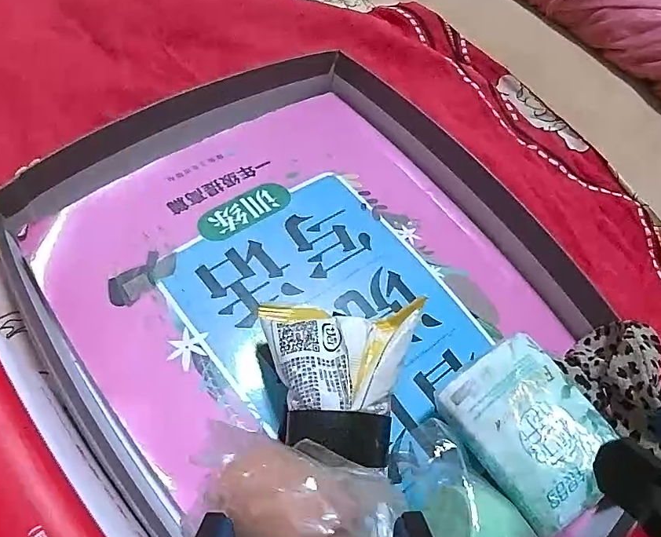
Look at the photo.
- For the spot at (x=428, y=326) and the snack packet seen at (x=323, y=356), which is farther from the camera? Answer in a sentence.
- Measured from the camera, the farther of the spot at (x=428, y=326) and the snack packet seen at (x=323, y=356) is the spot at (x=428, y=326).
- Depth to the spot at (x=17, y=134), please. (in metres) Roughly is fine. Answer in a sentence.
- The depth at the spot at (x=17, y=134) is 0.26 meters.
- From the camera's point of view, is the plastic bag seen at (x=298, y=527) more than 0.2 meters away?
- no
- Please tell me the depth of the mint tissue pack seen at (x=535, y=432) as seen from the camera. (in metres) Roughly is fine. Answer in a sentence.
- The camera's distance to the mint tissue pack seen at (x=535, y=432) comes out to 0.16 meters.
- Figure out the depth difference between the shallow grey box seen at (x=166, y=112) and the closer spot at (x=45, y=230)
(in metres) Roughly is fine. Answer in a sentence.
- The depth gap between the spot at (x=45, y=230) and the farther shallow grey box seen at (x=166, y=112) is 0.03 meters.
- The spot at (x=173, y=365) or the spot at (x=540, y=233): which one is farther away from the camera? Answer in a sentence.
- When the spot at (x=173, y=365) and the spot at (x=540, y=233) are compared by camera distance, the farther is the spot at (x=540, y=233).
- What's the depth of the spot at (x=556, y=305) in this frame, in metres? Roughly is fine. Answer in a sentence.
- The spot at (x=556, y=305) lies at roughly 0.25 meters from the camera.
